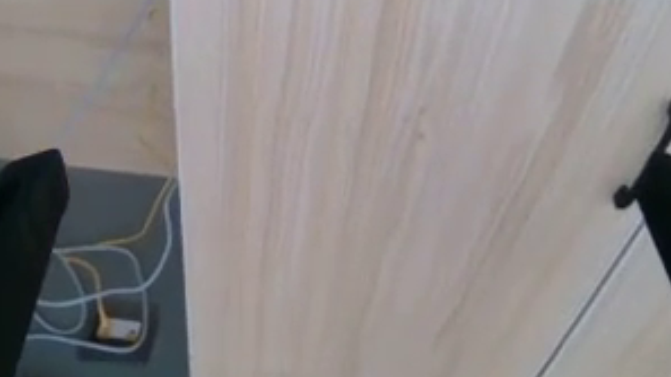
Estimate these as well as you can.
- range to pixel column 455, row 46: 56.5 centimeters
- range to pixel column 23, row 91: 127.6 centimeters
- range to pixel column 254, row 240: 75.6 centimeters
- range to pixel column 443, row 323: 86.0 centimeters
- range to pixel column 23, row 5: 114.7 centimeters
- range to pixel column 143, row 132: 132.9 centimeters
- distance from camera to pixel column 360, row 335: 88.8 centimeters
